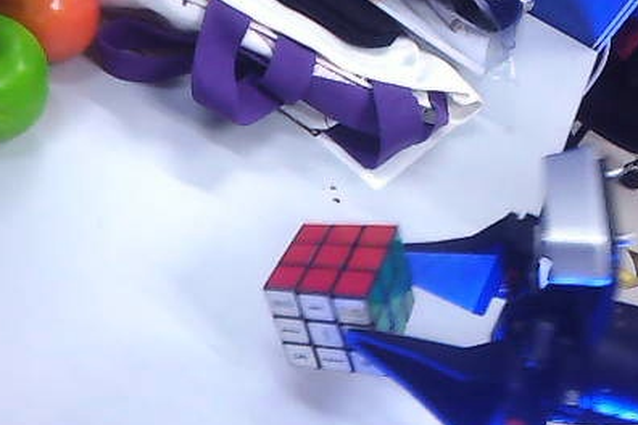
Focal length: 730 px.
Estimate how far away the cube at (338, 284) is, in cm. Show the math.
Physical size ≈ 7.9 cm
Edges: (336, 370), (341, 223)
Size in the image = sqrt((341 - 336)^2 + (370 - 223)^2) = 147 px
Distance = focal length * physical size / size in the image = 730 * 7.9 / 147 = 39.2 cm
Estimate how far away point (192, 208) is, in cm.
50.3
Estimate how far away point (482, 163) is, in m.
0.61
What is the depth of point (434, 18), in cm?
64.2
